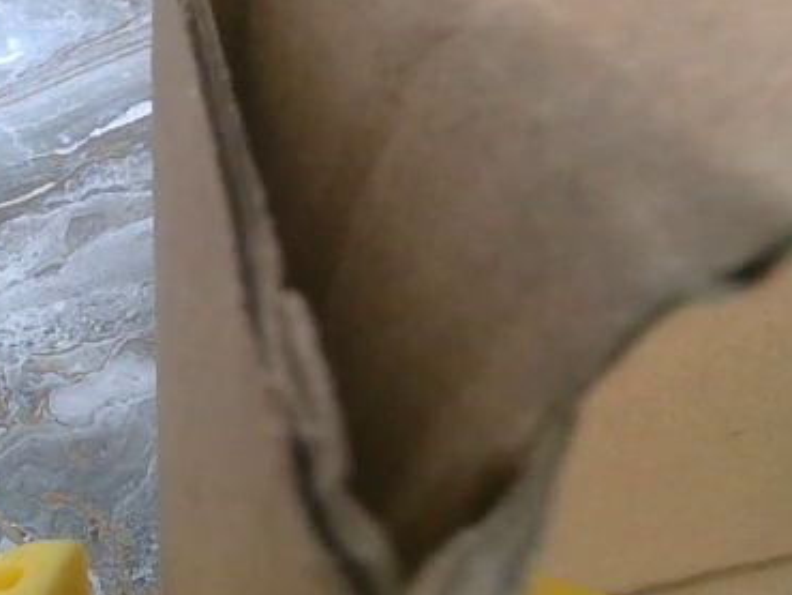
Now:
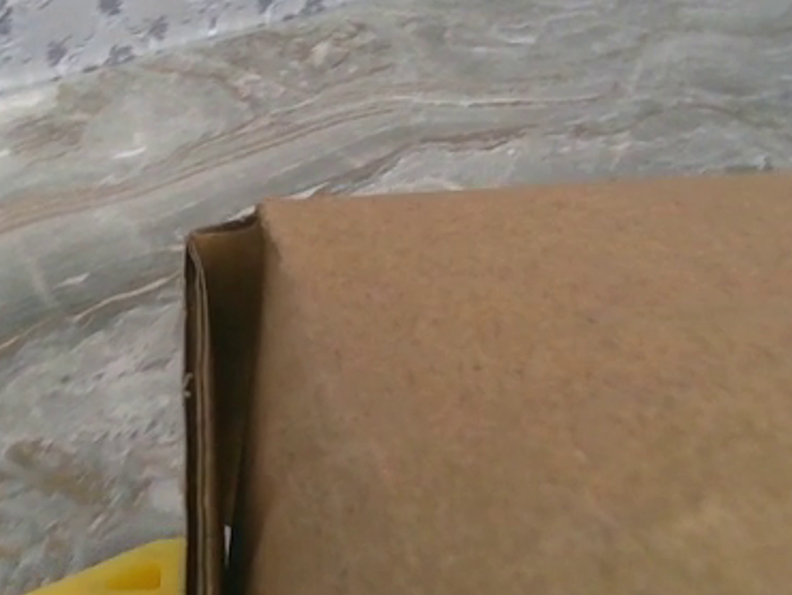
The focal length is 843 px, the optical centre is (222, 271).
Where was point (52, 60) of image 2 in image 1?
out of view
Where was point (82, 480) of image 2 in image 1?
out of view
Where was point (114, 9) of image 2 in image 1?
out of view
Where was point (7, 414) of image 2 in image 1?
out of view
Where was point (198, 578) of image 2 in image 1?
on the gripper
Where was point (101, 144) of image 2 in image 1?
out of view
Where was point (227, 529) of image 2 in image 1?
on the gripper
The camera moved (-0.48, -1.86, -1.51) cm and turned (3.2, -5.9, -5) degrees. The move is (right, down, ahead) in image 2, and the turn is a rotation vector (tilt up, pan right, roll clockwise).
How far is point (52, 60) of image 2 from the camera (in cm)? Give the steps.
In image 1: out of view, so can't triangulate
Depth by eye ≈ 38.4 cm
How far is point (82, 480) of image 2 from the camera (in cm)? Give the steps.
In image 1: out of view, so can't triangulate
Depth by eye ≈ 23.1 cm
